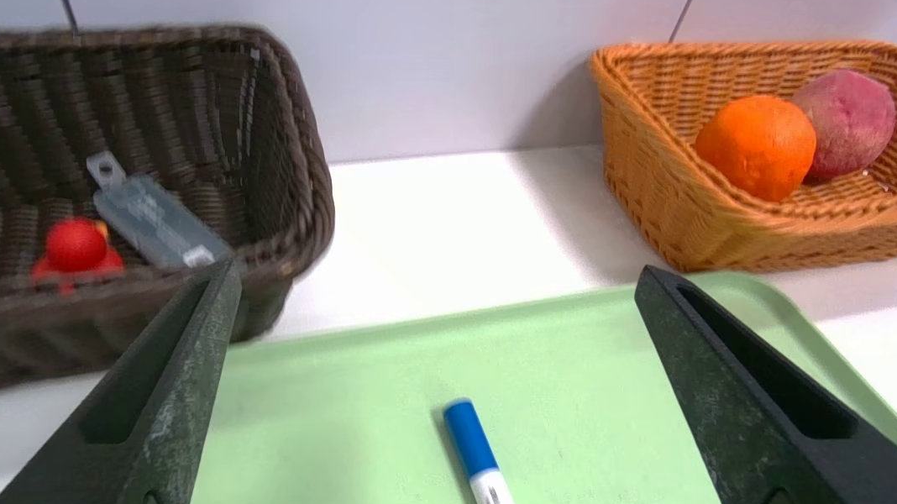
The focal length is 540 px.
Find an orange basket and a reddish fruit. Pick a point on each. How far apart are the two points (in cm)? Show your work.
Orange basket: pixel (663, 233), depth ≈ 36.2 cm
Reddish fruit: pixel (845, 123), depth ≈ 38.7 cm
Offset across the image ≈ 16.6 cm
Depth offset = 38.7 - 36.2 = 2.5 cm
Straight-line distance = √(offset across the image² + depth offset²) = √(16.6² + 2.5²) = 16.8 cm
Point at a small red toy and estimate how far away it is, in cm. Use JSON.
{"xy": [71, 247], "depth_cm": 28.1}
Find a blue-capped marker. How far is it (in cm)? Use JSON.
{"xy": [484, 484], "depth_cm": 24.6}
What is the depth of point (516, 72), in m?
0.404
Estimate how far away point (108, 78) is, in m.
0.315
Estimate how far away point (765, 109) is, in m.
0.353
